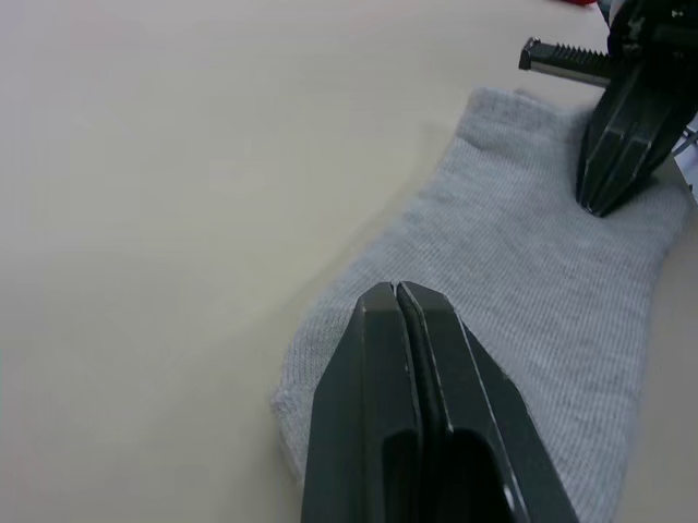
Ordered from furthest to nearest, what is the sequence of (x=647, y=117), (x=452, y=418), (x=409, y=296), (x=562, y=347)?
(x=647, y=117) → (x=562, y=347) → (x=409, y=296) → (x=452, y=418)

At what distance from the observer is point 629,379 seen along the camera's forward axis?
10.8 centimetres

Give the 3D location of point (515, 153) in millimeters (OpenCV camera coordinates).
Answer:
(65, -42, 166)

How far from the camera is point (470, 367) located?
0.212 ft

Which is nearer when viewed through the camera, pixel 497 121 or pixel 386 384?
pixel 386 384

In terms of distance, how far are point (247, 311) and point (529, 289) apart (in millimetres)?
82

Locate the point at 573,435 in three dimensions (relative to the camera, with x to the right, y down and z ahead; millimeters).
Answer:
(50, 39, 94)

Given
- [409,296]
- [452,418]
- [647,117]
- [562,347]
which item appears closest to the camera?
[452,418]

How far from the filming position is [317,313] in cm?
10.9

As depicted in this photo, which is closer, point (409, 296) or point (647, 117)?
point (409, 296)

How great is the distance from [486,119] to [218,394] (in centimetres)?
14.3

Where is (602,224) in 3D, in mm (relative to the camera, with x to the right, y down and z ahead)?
(93, -13, 155)

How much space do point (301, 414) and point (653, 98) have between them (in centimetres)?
16.9

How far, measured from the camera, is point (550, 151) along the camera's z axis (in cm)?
16.8

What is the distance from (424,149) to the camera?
178 millimetres

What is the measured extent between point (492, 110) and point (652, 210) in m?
0.076

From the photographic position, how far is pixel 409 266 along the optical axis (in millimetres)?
121

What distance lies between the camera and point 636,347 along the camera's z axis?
0.384 ft

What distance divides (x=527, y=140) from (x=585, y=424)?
0.113 meters

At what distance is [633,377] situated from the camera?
10.9 centimetres

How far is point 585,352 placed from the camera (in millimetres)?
112

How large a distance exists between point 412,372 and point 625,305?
9.7 cm

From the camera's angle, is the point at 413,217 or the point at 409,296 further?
the point at 413,217
